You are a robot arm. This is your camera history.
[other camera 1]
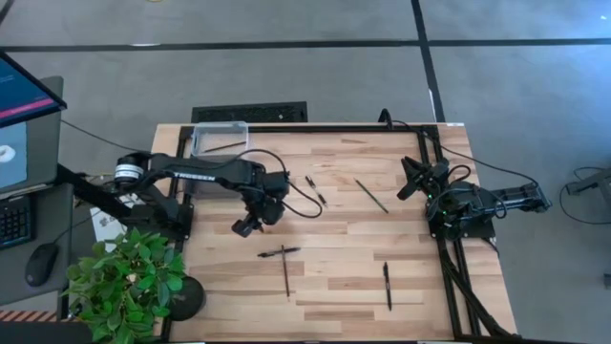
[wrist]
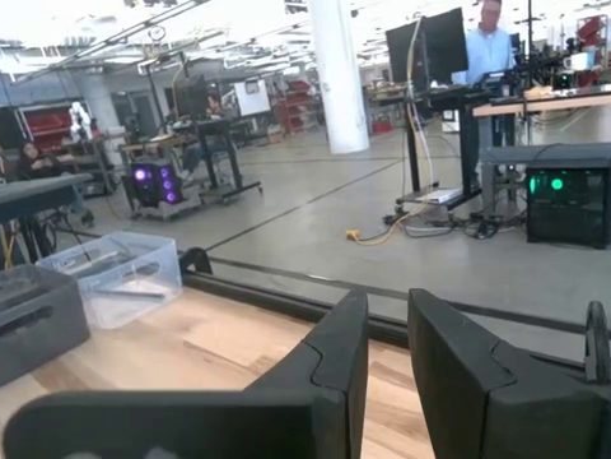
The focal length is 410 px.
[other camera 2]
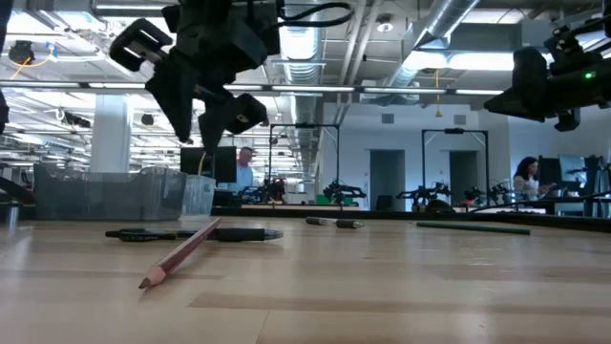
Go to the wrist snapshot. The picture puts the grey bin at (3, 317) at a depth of 49 cm.
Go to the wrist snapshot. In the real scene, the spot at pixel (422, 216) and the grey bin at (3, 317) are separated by 301 cm, point to point.
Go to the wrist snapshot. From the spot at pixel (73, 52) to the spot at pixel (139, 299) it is 504 cm.
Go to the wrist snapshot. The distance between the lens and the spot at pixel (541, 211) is 244 cm.
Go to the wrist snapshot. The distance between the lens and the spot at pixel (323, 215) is 362 cm.
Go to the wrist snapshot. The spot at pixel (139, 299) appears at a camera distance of 61 cm.
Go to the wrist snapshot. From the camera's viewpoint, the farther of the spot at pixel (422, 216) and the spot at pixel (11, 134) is the spot at pixel (11, 134).
